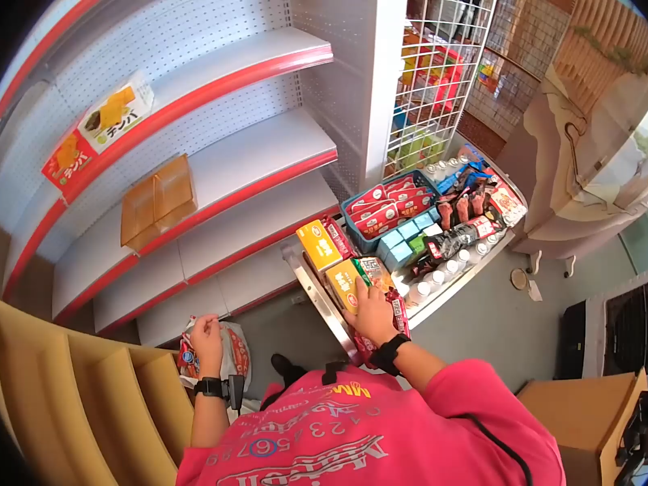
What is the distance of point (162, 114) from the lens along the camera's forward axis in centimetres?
34.0

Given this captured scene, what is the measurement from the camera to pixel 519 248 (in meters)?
1.213

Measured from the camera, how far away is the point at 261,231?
1107 millimetres

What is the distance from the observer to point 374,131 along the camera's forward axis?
56.9 centimetres

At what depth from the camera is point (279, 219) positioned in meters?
1.097

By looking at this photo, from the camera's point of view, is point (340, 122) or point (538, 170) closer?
point (340, 122)

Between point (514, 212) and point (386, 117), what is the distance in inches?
19.70

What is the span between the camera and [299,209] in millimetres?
1099

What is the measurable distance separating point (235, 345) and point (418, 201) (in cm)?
107.3

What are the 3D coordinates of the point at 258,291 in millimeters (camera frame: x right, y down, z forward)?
(-333, 242, 1223)

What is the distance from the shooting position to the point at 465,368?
29.8cm

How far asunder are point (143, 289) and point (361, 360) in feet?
3.150

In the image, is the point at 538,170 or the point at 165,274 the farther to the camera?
the point at 538,170

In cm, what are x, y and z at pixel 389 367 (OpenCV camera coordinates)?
(12.3, 24.0, 42.6)

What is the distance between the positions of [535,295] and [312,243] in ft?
5.166

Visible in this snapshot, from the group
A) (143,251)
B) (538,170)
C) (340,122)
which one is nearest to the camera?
(143,251)

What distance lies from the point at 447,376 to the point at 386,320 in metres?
0.183

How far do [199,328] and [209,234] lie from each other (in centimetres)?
65.4

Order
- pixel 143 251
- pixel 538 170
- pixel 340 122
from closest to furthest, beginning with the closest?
pixel 143 251 < pixel 340 122 < pixel 538 170

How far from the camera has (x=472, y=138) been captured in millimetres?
1640

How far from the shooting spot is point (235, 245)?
1065 mm

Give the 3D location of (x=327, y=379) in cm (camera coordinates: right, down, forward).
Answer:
(0.3, 23.8, 38.7)
